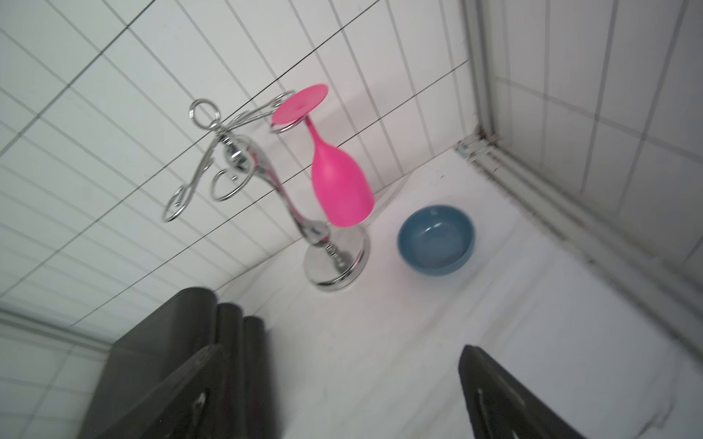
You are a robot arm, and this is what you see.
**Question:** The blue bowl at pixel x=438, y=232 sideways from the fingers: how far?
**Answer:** right 15.7 centimetres

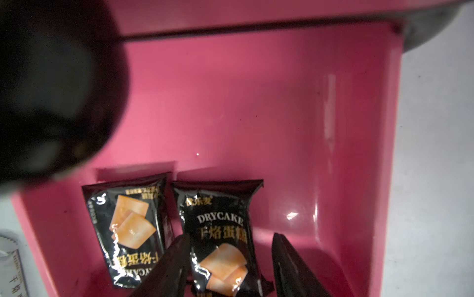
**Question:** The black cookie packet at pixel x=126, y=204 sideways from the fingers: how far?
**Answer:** left 6.6 centimetres

